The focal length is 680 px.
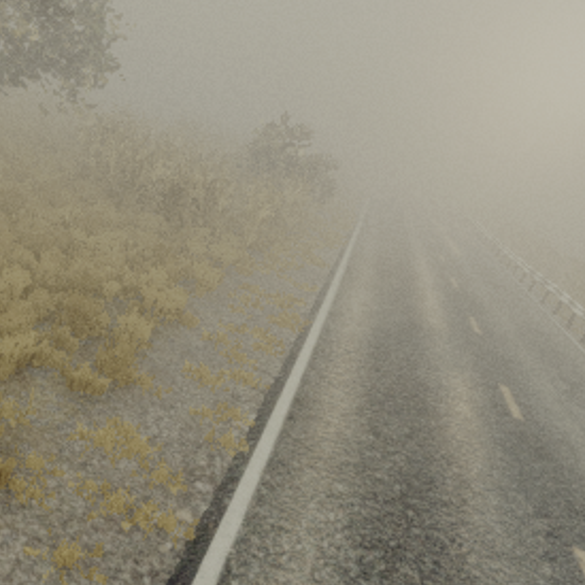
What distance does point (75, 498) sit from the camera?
229 inches

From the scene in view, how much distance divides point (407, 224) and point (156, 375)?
3202 cm

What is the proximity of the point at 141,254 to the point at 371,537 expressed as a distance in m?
8.84

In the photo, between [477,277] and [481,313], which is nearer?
[481,313]

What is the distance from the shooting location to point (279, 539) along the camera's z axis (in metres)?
6.28

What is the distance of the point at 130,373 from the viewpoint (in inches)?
323

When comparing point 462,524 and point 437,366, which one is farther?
point 437,366

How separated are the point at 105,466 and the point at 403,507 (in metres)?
3.31

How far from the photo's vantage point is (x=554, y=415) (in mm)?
13511

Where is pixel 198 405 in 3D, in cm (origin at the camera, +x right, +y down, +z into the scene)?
(-123, 145, 863)

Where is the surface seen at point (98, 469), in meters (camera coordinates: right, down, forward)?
(-1.90, 1.74, 6.40)

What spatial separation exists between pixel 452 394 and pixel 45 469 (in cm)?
805

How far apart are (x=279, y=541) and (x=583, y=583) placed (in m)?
3.47

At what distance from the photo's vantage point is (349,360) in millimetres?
12205

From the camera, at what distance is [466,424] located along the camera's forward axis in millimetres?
11153

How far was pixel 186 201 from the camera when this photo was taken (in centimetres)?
1798

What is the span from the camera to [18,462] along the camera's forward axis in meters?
5.93

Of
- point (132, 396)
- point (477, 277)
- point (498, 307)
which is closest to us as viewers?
point (132, 396)

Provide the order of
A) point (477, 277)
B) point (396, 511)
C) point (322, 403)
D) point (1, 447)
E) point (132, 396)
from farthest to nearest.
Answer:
1. point (477, 277)
2. point (322, 403)
3. point (132, 396)
4. point (396, 511)
5. point (1, 447)

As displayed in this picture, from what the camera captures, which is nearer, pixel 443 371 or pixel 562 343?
pixel 443 371
